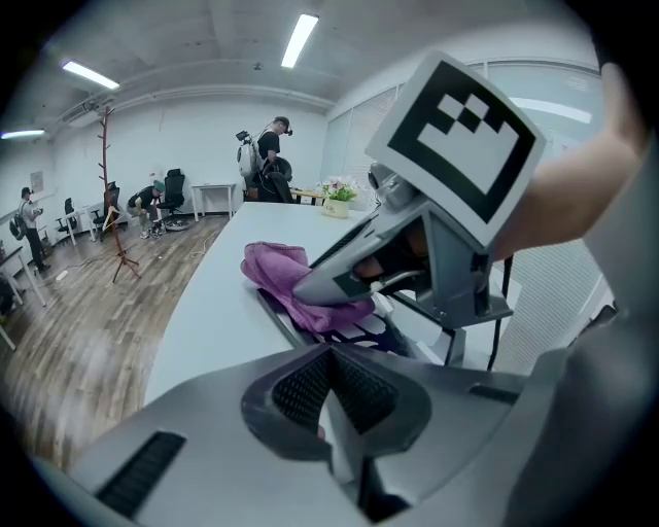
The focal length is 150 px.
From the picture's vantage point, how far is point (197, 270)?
0.199m

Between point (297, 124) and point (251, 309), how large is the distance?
4.200 metres

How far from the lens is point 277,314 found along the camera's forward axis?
0.142 metres

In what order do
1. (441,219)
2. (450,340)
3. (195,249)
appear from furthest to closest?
1. (195,249)
2. (450,340)
3. (441,219)

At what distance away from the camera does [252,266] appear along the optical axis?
0.156 meters

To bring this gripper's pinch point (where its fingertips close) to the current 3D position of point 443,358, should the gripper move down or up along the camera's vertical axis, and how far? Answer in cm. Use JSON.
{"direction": "down", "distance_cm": 4.1}

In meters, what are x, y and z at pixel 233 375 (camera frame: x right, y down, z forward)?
(-0.035, 0.040, 0.044)

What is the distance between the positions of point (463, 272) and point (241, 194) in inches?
156.27

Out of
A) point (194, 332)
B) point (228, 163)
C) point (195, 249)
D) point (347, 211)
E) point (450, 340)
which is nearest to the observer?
point (194, 332)

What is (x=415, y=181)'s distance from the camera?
62 millimetres

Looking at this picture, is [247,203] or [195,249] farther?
[195,249]

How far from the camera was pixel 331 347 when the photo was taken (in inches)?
3.27

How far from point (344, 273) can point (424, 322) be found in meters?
0.134

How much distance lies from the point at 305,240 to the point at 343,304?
0.265m

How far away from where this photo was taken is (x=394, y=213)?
0.298 feet

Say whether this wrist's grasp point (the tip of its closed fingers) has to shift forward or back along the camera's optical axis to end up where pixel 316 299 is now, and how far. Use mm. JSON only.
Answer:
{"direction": "forward", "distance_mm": 20}

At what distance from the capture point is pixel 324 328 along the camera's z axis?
0.428 feet

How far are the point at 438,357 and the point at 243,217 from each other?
0.613 m

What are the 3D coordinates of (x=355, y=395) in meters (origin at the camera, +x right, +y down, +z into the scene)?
(0.012, 0.059, 0.057)

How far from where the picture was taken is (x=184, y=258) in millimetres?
1523

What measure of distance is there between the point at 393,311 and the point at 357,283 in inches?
3.86

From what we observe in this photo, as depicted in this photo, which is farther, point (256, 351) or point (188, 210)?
point (188, 210)

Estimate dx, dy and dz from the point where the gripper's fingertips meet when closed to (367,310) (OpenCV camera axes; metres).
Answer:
(0.028, -0.010, 0.031)

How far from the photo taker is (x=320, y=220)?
1.950 ft

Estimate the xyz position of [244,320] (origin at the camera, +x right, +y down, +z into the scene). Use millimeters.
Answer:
(-85, 56, 141)

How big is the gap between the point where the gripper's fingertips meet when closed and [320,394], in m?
0.048

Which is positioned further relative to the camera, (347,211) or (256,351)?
(347,211)
